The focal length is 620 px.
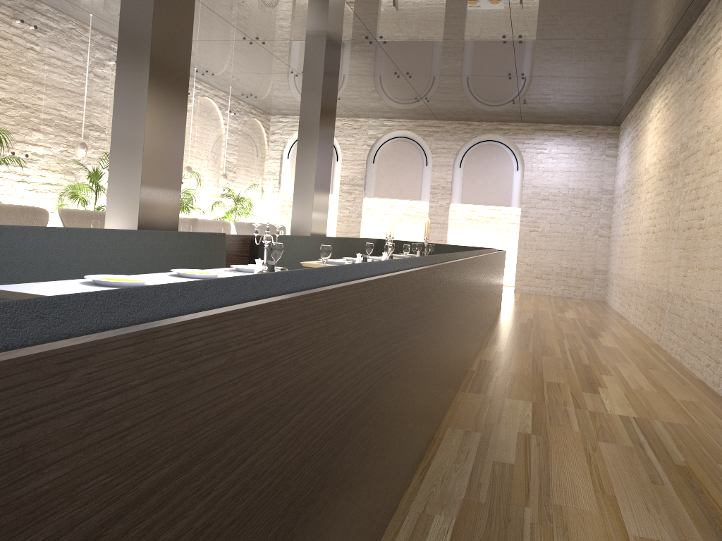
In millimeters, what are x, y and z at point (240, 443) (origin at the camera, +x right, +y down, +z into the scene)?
(-204, 336, 1054)

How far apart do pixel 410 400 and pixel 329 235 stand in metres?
14.5

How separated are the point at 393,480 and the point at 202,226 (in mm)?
9449

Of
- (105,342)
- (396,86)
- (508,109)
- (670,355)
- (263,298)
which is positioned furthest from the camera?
(508,109)

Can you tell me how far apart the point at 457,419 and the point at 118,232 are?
2.50 metres

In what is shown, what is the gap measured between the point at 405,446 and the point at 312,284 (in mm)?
1207

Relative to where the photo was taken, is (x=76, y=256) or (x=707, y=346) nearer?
(x=76, y=256)

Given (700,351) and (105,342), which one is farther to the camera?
(700,351)

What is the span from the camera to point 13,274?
3.30m

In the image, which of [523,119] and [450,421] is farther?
[523,119]

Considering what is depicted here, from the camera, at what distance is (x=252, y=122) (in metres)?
14.8

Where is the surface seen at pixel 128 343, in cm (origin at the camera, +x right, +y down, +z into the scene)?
(-27, 12, 74)

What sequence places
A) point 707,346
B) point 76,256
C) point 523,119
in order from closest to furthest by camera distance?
point 76,256, point 707,346, point 523,119

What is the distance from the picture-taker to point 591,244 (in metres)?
13.9

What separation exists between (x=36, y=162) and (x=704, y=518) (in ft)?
28.4

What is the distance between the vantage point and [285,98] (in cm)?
1369

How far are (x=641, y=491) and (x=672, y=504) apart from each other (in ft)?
0.49

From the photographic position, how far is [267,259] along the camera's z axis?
6.43m

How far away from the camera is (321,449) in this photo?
1.50 m

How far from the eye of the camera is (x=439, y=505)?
2.62 meters

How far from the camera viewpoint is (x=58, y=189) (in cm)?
899

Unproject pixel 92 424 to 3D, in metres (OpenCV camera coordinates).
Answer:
(-0.29, 0.20, 0.68)

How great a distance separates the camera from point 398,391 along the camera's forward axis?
2.38 metres
